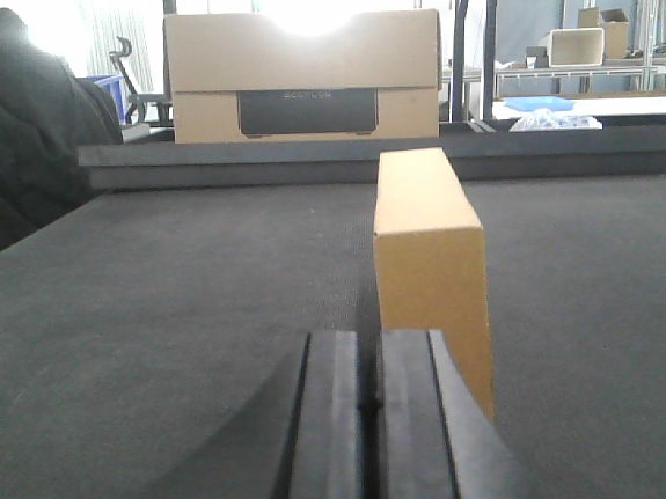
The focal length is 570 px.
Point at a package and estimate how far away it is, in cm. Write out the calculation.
Location: (429, 258)
Endpoints: (378, 288), (486, 282)
Span in pixels = √((486 − 378)² + (288 − 282)²) = 108 px
True span ≈ 5.2 cm
Distance from the camera = focal length × true span / span in pixels = 570 × 5.2 / 108 = 27.4 cm
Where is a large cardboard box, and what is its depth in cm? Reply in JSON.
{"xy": [302, 74], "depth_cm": 100.4}
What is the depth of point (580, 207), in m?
0.838
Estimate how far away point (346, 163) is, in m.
1.023
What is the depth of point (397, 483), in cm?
7.7
